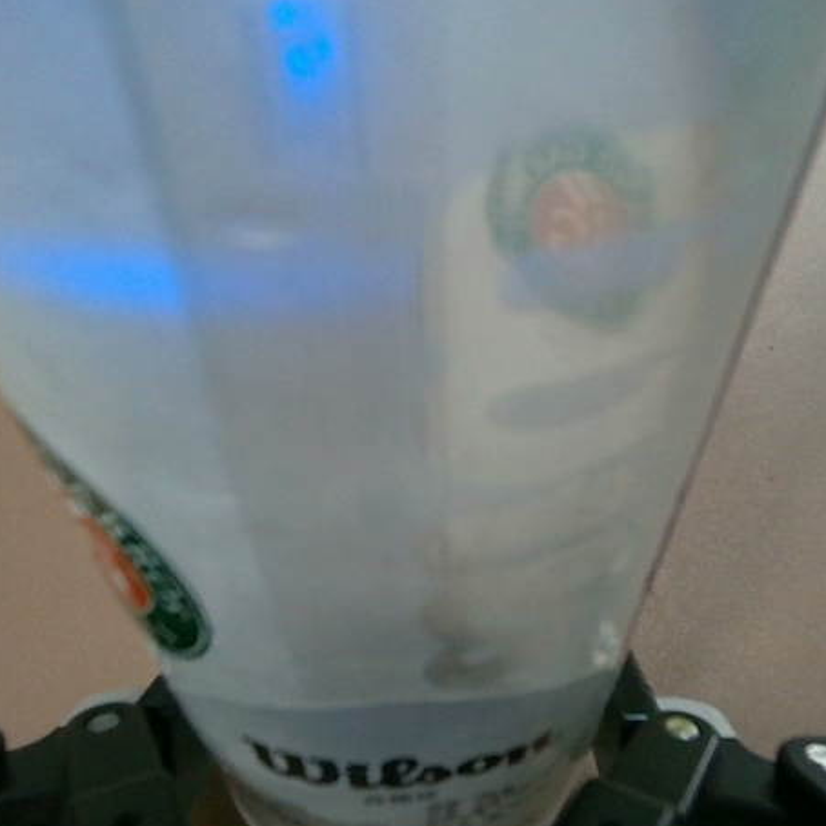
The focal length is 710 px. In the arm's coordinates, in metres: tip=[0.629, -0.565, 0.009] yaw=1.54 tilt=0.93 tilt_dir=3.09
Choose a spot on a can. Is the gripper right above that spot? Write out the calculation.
Can: pixel (399, 421)
Spot straight below the gripper: (414, 676)
Offset right in the image ~ 0.002 m
Offset up in the image ~ -0.027 m (measured in the arm's xy plane; from this camera angle, the point appears above the landing spot)
Image right, in the arm's axes = (cos(yaw), sin(yaw)) = (cos(1.54), sin(1.54)) = (0.031, 1.000)
Image up, in the arm's axes = (-sin(yaw), cos(yaw)) = (-1.000, 0.031)
Move = offset right * image right + offset up * image up = 0.002 * (0.031, 1.000) + (-0.027) * (-1.000, 0.031) = (0.027, 0.001) m
Target = tip + move = (0.629, -0.565) + (0.027, 0.001) = (0.656, -0.564) m
Length of the move = sqrt(0.027**2 + 0.001**2) = 0.027 m
Lined up (within 0.02 m)? 0.027 >= 0.02, so no
